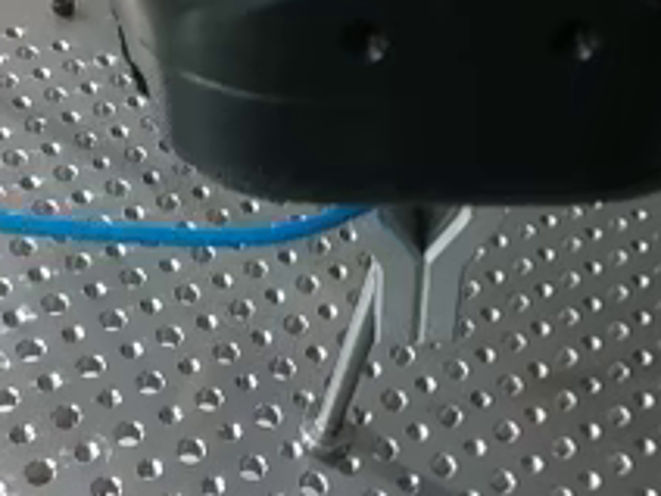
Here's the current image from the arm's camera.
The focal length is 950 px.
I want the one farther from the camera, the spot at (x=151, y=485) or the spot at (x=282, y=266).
the spot at (x=282, y=266)
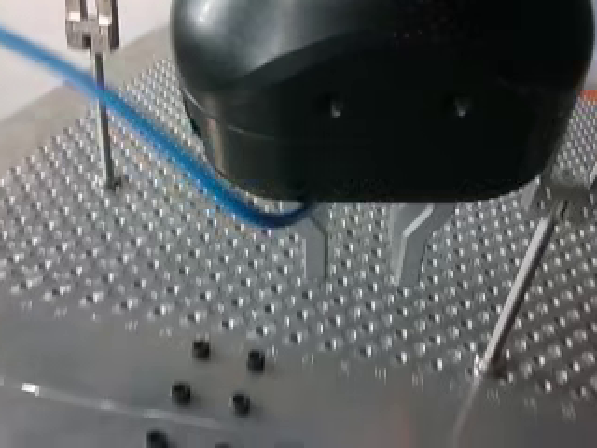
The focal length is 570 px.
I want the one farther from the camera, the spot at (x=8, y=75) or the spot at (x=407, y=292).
the spot at (x=8, y=75)
